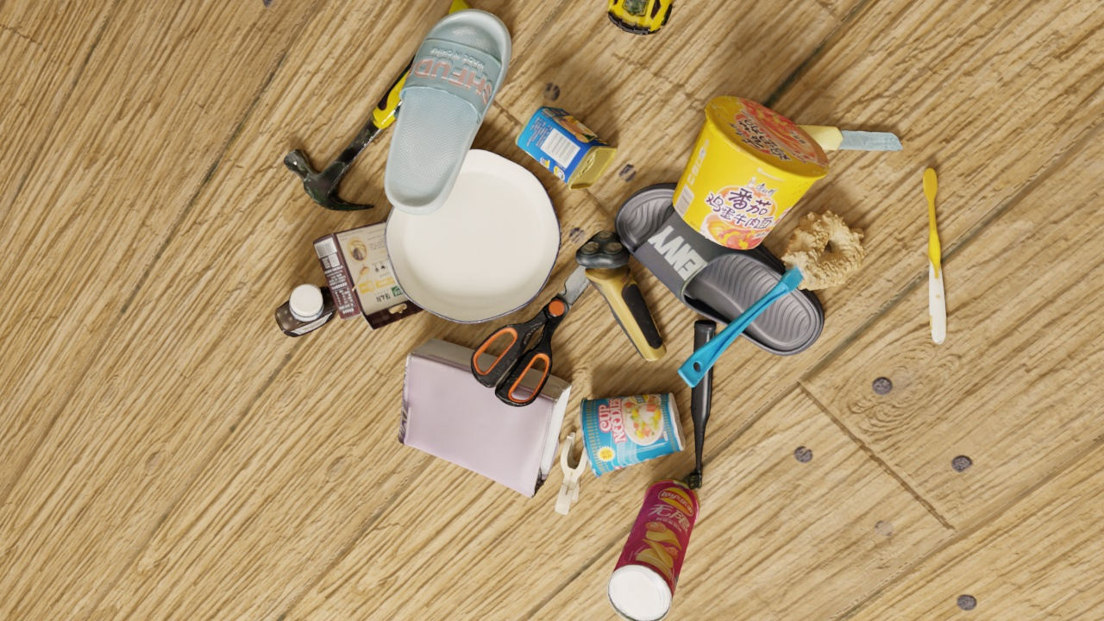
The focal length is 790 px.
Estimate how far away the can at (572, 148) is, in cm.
89.2
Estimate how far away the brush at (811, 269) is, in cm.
83.6
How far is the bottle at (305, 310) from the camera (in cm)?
99.5
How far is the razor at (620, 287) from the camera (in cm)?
92.3
